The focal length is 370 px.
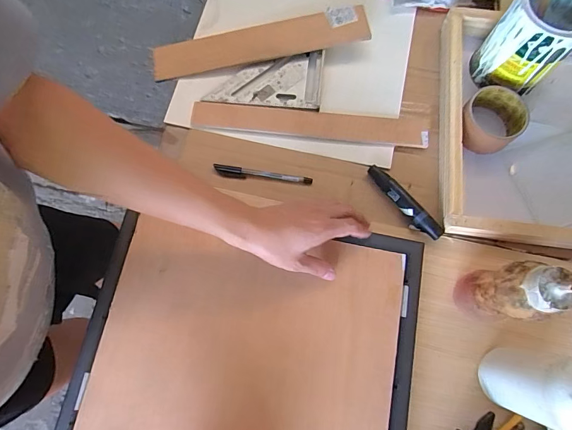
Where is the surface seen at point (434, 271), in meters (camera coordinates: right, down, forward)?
(0.201, 0.076, 0.501)

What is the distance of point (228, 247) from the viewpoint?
0.481 metres

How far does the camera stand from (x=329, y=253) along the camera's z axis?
1.587ft

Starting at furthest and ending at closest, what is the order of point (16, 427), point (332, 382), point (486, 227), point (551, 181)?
1. point (16, 427)
2. point (551, 181)
3. point (486, 227)
4. point (332, 382)

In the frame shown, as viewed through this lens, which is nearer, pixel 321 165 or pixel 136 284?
pixel 136 284

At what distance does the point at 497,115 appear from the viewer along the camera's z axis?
558 millimetres

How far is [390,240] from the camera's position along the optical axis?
494mm

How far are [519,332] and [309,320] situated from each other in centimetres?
27.1

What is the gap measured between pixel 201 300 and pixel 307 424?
192 millimetres

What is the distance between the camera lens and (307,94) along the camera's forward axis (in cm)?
56.6

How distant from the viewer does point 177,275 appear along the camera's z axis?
1.560 ft

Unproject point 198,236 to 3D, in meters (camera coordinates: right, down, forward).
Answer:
(-0.114, 0.027, 0.482)

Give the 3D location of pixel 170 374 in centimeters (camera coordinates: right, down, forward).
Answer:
(-13.7, 18.9, 44.1)

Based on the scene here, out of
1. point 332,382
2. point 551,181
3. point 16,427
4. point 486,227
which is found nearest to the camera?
point 332,382

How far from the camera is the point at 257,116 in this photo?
1.855ft

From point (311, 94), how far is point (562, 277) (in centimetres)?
39.4

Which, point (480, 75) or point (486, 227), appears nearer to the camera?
point (486, 227)

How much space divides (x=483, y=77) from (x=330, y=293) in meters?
0.407

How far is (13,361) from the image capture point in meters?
0.374

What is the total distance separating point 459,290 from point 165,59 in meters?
0.549

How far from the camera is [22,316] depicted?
14.40 inches

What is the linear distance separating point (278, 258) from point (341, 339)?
132mm
